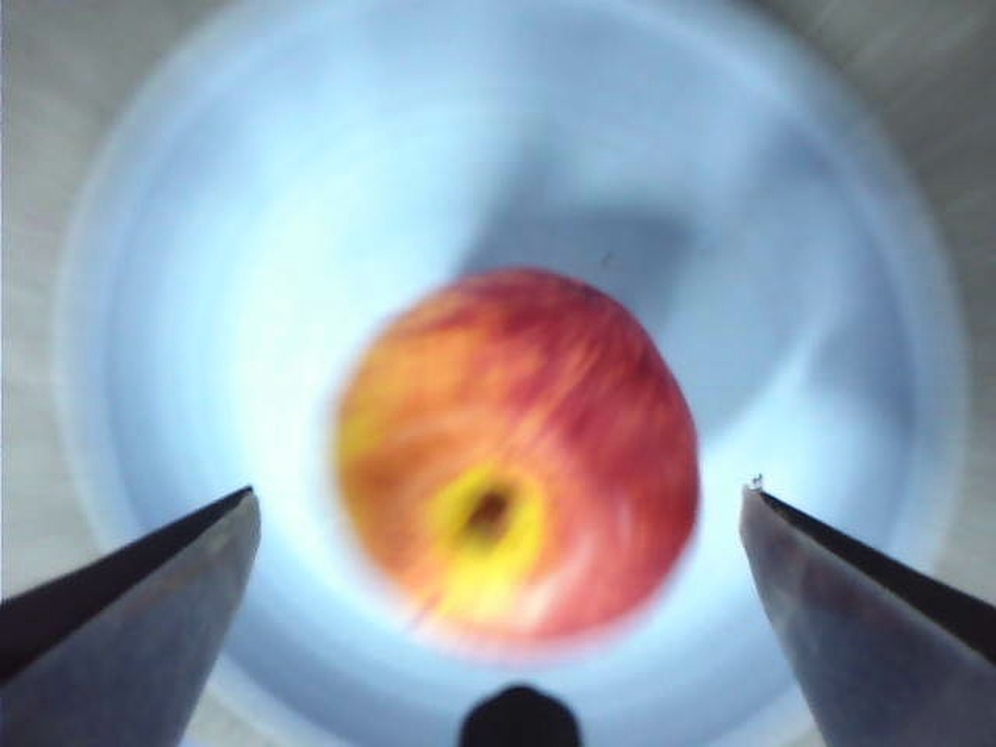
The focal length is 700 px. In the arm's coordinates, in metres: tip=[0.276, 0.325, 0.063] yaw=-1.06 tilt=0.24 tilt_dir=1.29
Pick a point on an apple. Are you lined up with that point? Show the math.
Apple: at (522, 498)
Spot straight below the gripper: (509, 506)
Error right in the picture ≈ 0.004 m
Error up in the picture ≈ 0.008 m
Picture right, in the arm's axes = (cos(yaw), sin(yaw)) = (cos(-1.06), sin(-1.06)) = (0.489, -0.872)
Picture up, in the arm's axes = (-sin(yaw), cos(yaw)) = (0.872, 0.489)
Move = error right × picture right + error up × picture up = 0.004 × (0.489, -0.872) + 0.008 × (0.872, 0.489) = (0.009, 0.000) m
New position = tip + move = (0.276, 0.325) + (0.009, 0.000) = (0.285, 0.325) m
Length of the move = √(0.009² + 0.000²) = 0.009 m
Lined up (within 0.02 m)? 0.009 < 0.02, so yes
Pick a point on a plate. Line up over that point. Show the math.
Plate: at (204, 312)
Spot straight below the gripper: (509, 506)
Error right in the picture ≈ -0.091 m
Error up in the picture ≈ 0.028 m
Picture right, in the arm's axes = (cos(yaw), sin(yaw)) = (cos(-1.06), sin(-1.06)) = (0.489, -0.872)
Picture up, in the arm's axes = (-sin(yaw), cos(yaw)) = (0.872, 0.489)
Move = error right × picture right + error up × picture up = -0.091 × (0.489, -0.872) + 0.028 × (0.872, 0.489) = (-0.020, 0.093) m
New position = tip + move = (0.276, 0.325) + (-0.020, 0.093) = (0.256, 0.418) m
Length of the move = √((-0.020)² + 0.093²) = 0.095 m
Lined up before moving (within 0.02 m)? 0.095 ≥ 0.02, so no
